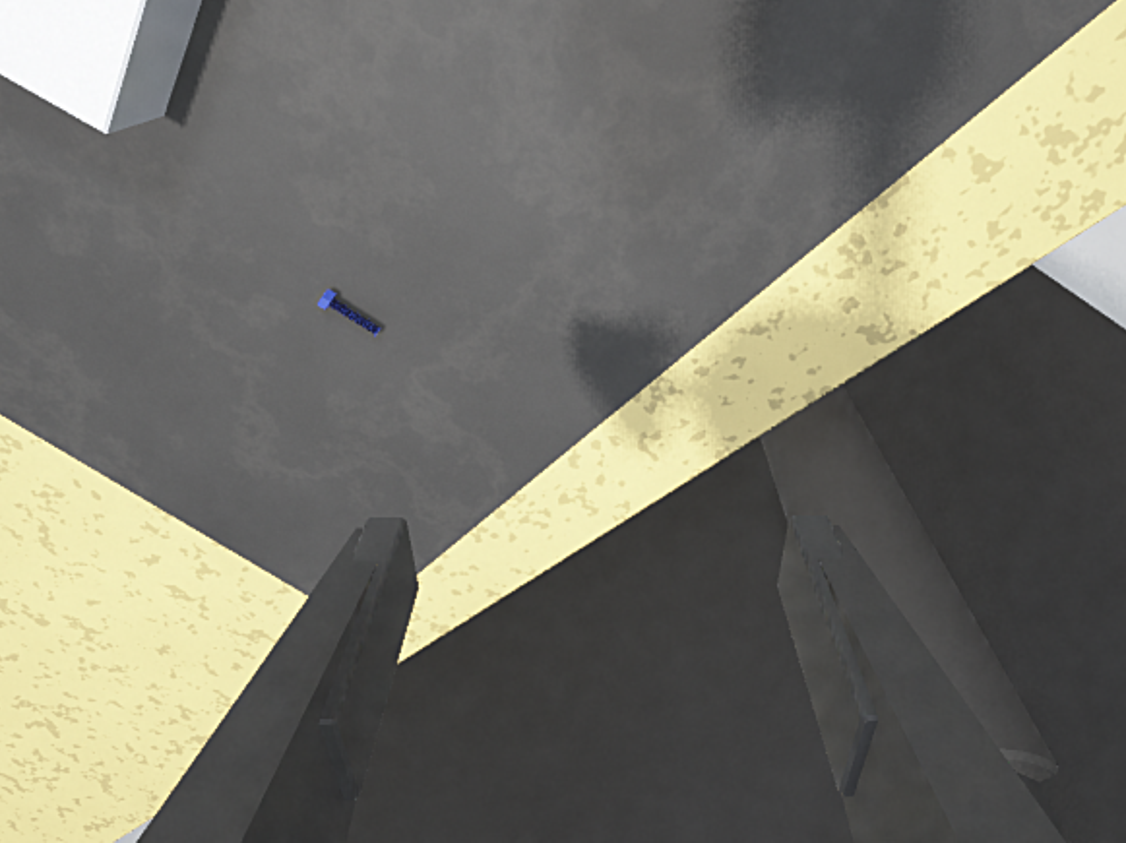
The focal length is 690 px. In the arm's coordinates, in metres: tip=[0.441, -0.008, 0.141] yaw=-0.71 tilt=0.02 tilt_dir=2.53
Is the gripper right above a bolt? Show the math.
Bolt: at (345, 311)
Spot straight below the gripper: (603, 283)
Offset right in the picture ≈ -0.085 m
Offset up in the picture ≈ -0.008 m
Picture right, in the arm's axes = (cos(yaw), sin(yaw)) = (cos(-0.71), sin(-0.71)) = (0.758, -0.652)
Picture up, in the arm's axes = (-sin(yaw), cos(yaw)) = (0.652, 0.758)
Move = offset right × picture right + offset up × picture up = -0.085 × (0.758, -0.652) + (-0.008) × (0.652, 0.758) = (-0.070, 0.049) m
New position = tip + move = (0.441, -0.008) + (-0.070, 0.049) = (0.371, 0.041) m
Length of the move = √((-0.070)² + 0.049²) = 0.085 m
Lined up (within 0.02 m)? 0.085 ≥ 0.02, so no
